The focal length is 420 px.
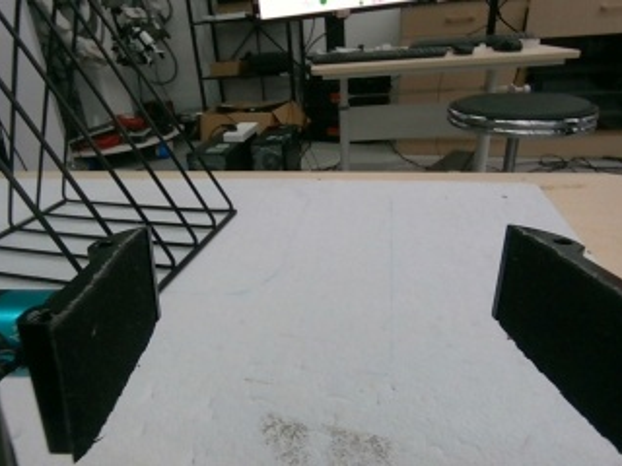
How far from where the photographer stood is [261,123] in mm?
2519

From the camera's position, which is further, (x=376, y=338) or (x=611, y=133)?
(x=611, y=133)

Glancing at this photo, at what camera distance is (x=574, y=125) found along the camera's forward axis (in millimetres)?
918

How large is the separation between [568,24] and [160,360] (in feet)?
8.068

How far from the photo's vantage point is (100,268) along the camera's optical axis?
0.244ft

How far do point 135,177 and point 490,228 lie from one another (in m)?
0.368

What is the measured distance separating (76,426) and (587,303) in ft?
0.295

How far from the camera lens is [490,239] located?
0.299 metres

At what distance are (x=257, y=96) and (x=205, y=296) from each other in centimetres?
317.5

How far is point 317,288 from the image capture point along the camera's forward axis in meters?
0.257

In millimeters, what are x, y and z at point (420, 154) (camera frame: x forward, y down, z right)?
(2600, -475, 658)

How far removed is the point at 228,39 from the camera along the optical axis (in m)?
3.162

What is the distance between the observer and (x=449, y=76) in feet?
7.466

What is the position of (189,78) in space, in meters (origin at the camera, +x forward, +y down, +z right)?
(3.212, -1.199, -0.945)

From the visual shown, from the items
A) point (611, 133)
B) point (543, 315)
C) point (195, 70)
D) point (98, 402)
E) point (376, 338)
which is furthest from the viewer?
point (195, 70)

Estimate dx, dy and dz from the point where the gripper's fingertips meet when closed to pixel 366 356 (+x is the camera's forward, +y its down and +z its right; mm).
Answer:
(92, 53, 25)

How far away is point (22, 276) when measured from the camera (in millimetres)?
281

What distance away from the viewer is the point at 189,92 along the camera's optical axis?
3266mm

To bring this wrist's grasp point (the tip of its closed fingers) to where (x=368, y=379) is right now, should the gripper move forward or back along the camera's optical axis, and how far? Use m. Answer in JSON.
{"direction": "forward", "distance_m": 0.079}

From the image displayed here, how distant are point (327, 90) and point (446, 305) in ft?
8.922

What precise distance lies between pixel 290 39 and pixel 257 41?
19.50 inches

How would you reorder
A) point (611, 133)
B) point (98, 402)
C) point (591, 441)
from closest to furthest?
1. point (98, 402)
2. point (591, 441)
3. point (611, 133)

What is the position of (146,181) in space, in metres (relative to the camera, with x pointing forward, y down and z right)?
(0.455, -0.057, -0.182)

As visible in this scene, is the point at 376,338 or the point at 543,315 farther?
the point at 376,338

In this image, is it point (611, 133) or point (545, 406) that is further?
point (611, 133)

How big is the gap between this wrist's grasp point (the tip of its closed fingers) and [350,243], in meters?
0.194

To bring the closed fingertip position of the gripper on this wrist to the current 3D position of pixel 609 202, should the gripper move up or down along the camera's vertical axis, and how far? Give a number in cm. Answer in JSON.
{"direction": "up", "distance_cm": 3.2}
